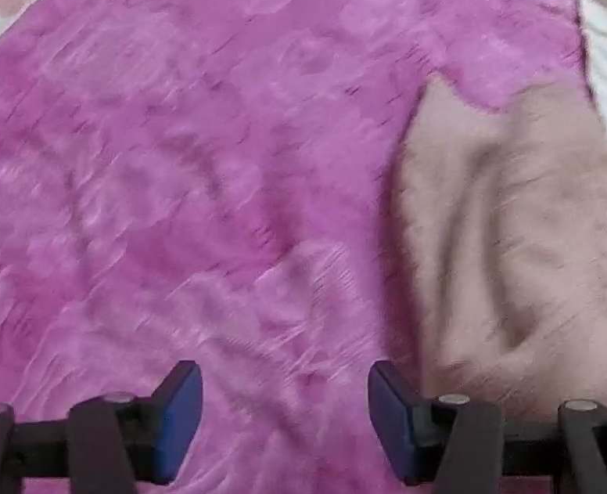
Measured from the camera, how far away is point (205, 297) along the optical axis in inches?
9.35

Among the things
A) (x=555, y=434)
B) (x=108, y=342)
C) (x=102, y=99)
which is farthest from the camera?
(x=102, y=99)

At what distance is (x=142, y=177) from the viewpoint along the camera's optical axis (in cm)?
28.0

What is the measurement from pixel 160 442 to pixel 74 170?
213 mm

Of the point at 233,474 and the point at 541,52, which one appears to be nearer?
the point at 233,474

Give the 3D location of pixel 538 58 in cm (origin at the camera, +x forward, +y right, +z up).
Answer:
(42.9, 19.3, 15.3)

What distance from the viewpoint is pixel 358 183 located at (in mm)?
295

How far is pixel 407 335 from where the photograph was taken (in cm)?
24.2

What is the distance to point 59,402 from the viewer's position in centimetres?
20.2

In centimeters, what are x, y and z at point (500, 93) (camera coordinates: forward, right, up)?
(37.9, 13.8, 10.6)

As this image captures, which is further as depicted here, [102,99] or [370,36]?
[370,36]

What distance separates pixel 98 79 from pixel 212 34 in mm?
85

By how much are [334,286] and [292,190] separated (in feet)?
0.194

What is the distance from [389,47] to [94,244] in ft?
0.773

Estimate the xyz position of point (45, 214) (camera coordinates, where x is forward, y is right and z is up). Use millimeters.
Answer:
(256, -122, 15)

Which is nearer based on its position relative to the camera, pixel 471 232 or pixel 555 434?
pixel 555 434

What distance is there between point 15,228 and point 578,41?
47.4 cm

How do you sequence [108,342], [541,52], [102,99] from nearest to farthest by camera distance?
[108,342]
[102,99]
[541,52]

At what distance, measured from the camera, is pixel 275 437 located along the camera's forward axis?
20.6cm

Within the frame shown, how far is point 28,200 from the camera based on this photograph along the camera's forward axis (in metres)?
0.259

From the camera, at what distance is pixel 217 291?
240mm

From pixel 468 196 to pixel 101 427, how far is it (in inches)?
9.33

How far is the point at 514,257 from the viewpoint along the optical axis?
25.0 centimetres
